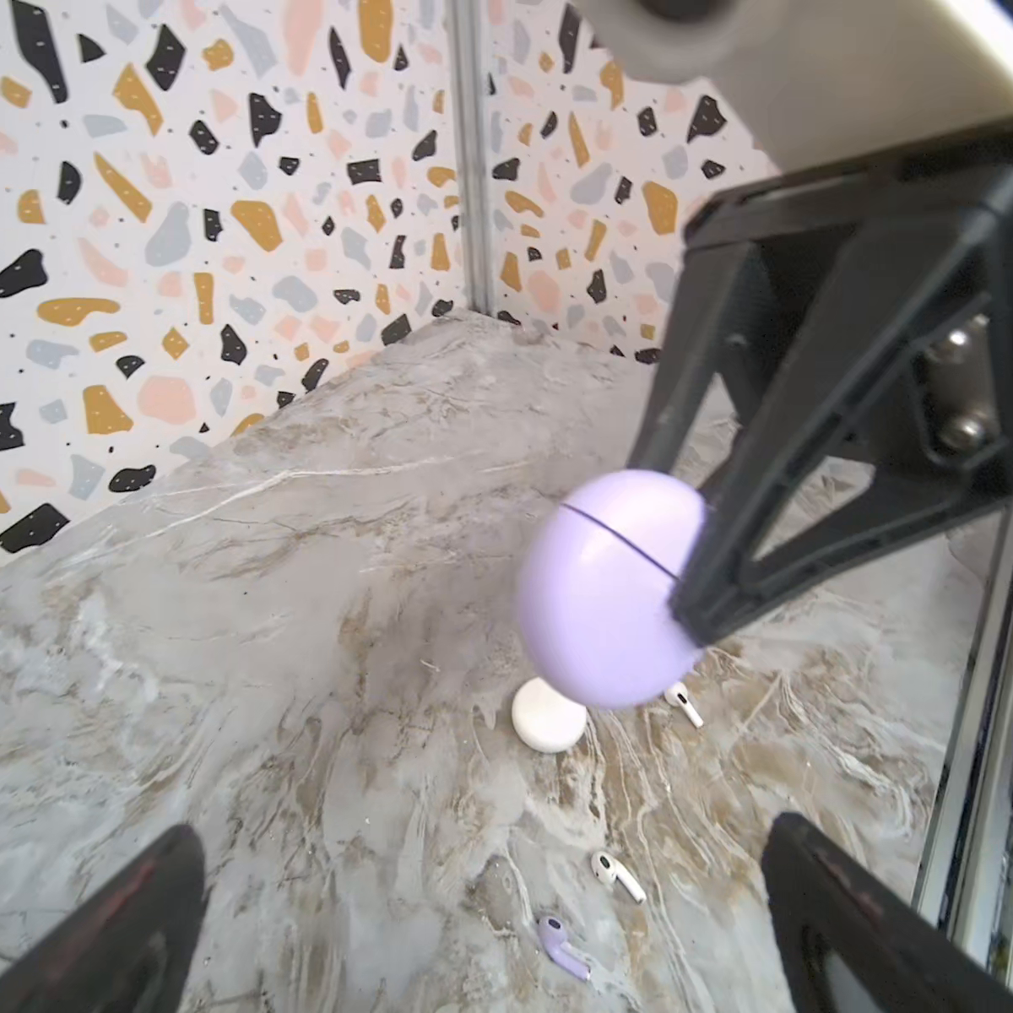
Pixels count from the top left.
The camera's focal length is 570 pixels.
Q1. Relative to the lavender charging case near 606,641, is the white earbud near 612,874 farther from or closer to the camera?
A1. Farther

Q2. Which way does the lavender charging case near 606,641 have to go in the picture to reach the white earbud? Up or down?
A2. Down

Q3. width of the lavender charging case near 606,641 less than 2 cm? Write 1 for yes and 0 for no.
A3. 0

